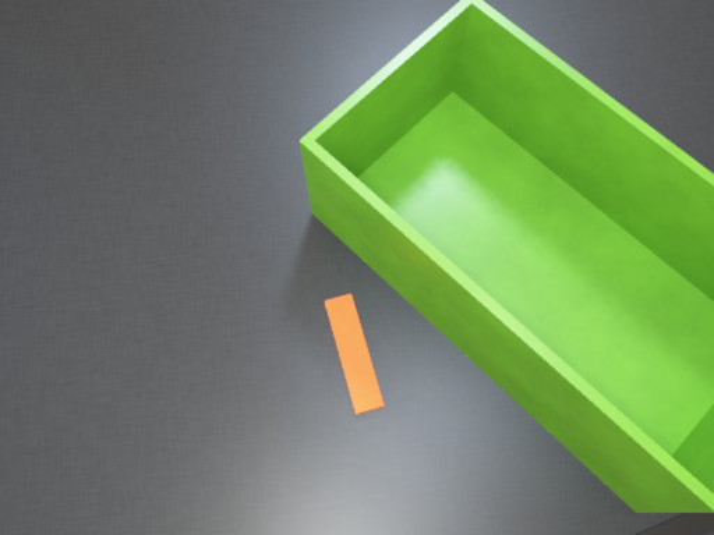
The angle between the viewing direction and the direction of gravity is 20°.
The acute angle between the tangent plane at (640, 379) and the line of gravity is 90°.
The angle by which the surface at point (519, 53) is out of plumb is 0°.
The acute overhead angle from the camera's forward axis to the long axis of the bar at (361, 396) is 15°.
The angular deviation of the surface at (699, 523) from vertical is 90°.
